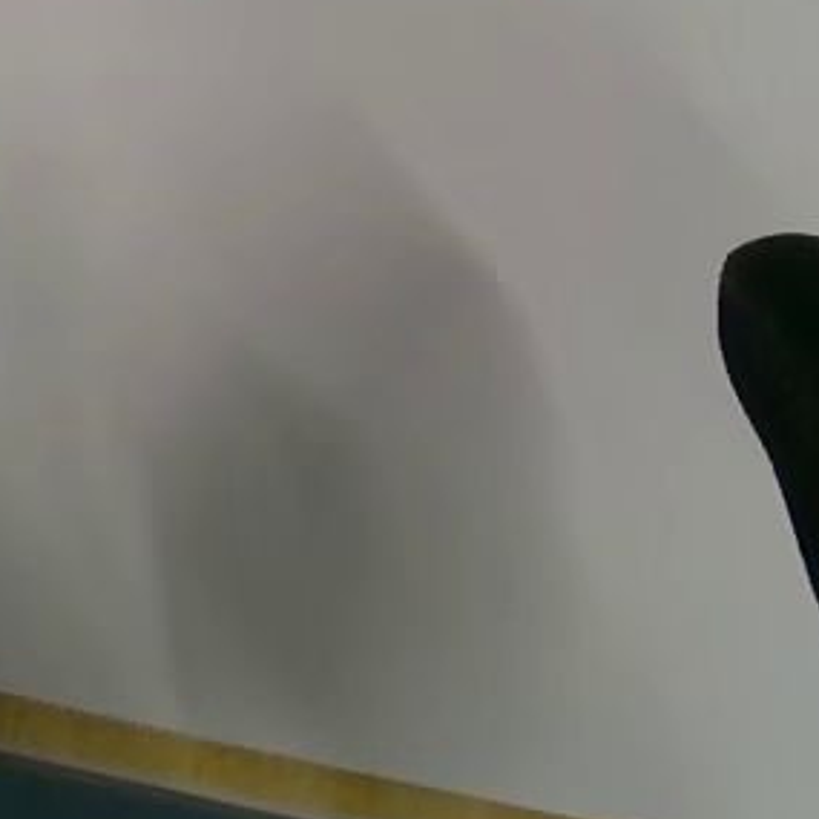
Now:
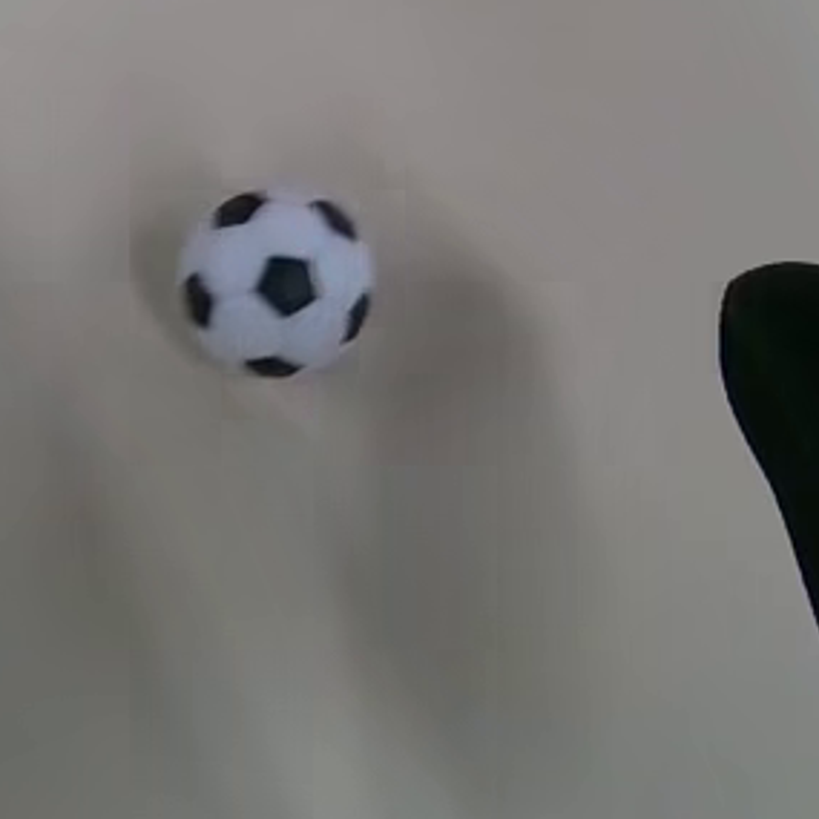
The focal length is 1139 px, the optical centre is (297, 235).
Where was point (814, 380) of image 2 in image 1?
on the gripper
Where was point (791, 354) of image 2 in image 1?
on the gripper
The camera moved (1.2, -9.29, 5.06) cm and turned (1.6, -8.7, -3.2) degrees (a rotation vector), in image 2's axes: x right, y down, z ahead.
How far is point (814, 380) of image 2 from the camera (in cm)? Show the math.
In image 1: it moves with the camera, so can't triangulate
Depth: about 8.6 cm
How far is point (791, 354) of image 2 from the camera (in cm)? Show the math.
In image 1: it moves with the camera, so can't triangulate
Depth: about 8.9 cm
